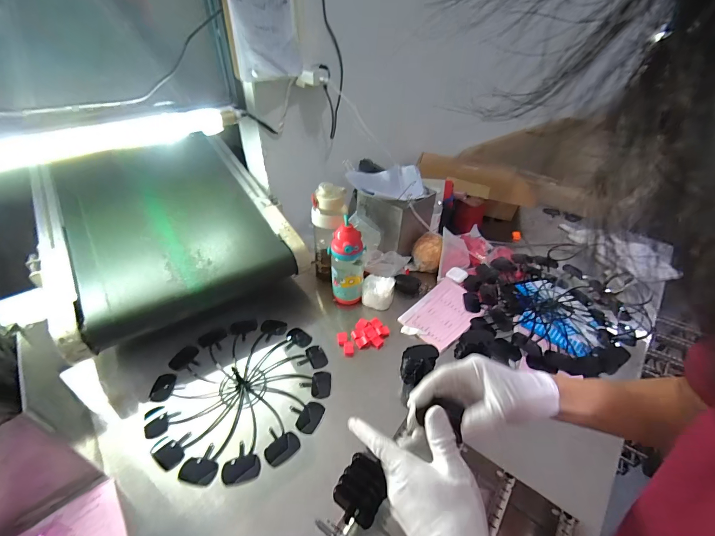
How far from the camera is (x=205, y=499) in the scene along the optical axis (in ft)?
1.588

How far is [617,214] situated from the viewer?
112.6cm

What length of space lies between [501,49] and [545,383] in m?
0.821

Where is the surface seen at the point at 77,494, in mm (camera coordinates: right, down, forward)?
(-424, 342, 489)

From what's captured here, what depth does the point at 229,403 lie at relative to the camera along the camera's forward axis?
60.3 cm

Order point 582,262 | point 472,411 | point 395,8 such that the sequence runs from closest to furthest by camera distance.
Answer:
point 472,411
point 395,8
point 582,262

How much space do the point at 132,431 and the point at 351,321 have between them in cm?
46.2

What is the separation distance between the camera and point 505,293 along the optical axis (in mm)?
797

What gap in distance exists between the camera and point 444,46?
2.320 feet

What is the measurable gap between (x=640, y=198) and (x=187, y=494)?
58.86 inches

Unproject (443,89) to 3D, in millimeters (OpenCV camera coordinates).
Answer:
(243, -502, 912)

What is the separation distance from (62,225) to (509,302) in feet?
3.310

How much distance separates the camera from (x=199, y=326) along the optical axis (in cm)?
75.0

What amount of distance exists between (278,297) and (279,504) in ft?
1.607

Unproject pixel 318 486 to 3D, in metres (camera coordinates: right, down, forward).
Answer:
(-0.060, 0.332, 0.493)

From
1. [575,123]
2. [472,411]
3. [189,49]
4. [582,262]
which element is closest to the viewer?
[472,411]

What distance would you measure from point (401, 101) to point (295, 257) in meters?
0.545

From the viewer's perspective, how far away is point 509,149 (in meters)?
1.768

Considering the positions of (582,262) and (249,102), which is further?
(582,262)

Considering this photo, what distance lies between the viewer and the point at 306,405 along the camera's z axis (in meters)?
0.597

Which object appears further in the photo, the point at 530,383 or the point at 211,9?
the point at 211,9

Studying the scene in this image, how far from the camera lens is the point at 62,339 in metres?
0.544
